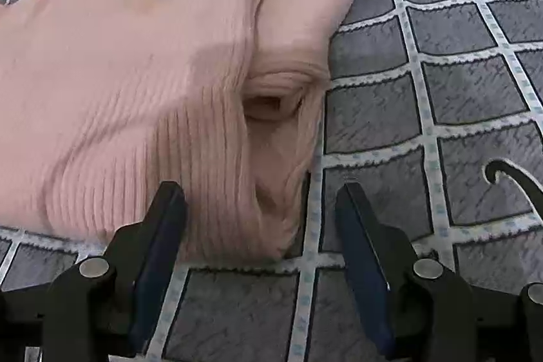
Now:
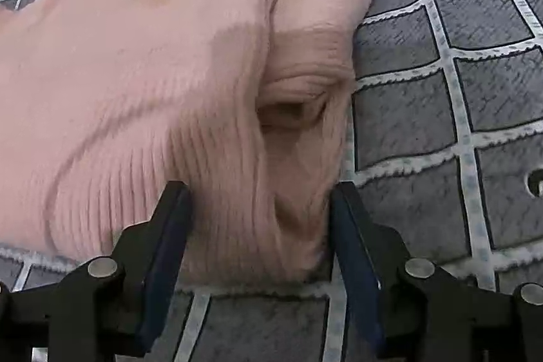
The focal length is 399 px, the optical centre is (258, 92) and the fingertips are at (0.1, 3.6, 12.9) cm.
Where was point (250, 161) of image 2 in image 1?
[235, 156]
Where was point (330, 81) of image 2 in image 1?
[307, 79]
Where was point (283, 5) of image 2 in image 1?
[266, 11]
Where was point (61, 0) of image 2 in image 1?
out of view
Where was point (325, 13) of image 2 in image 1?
[305, 21]
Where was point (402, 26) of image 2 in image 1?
[376, 34]
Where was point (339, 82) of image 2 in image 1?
[315, 80]
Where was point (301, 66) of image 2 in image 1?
[281, 65]
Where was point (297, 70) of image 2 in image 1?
[276, 68]
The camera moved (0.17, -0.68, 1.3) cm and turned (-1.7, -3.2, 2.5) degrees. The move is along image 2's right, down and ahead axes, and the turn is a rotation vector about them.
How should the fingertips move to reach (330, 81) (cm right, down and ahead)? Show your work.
In image 1: (307, 79)
Lens distortion: small
Without the rotation = (307, 79) rotated by (1.7, 3.2, -2.5) degrees = (329, 64)
Parallax in y = 64 - 81 = -17 px
Pixels from centre = 64 - 92 = -28 px
Depth = (focal length * move down - pixels from centre * move ahead) / parallax = (399 * (-0.68) - (-28) * 1.3) / (-17) = (-271.32 - (-36.4)) / (-17) = -234.92 / (-17) = 13.8 cm
Right of the camera = (x - centre x) * depth / focal length = (330 - 258) * 13.8 / 399 = 2.5 cm
Down from the camera = (y - centre y) * depth / focal length = (81 - 92) * 13.8 / 399 = -0.4 cm
Offset = (right, down, depth) - fingertips = (2.5, -0.4, 13.8) - (0.1, 3.6, 12.9) = (2.4, -4.0, 0.9) cm
Between the fingers? no
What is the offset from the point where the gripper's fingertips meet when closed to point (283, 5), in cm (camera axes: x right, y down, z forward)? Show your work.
In image 1: (266, 11)
Lens distortion: small
Without the rotation = (266, 11) rotated by (1.7, 3.2, -2.5) degrees = (285, -2)
Parallax in y = -2 - 5 = -7 px, too small to triangulate
Depth by eye ≈ 16.5 cm
Right of the camera = (x - centre x) * depth / focal length = (283 - 258) * 16.5 / 399 = 1.0 cm
Down from the camera = (y - centre y) * depth / focal length = (5 - 92) * 16.5 / 399 = -3.6 cm
Offset = (right, down, depth) - fingertips = (1.0, -3.6, 16.5) - (0.1, 3.6, 12.9) = (0.9, -7.2, 3.6) cm
Between the fingers? no
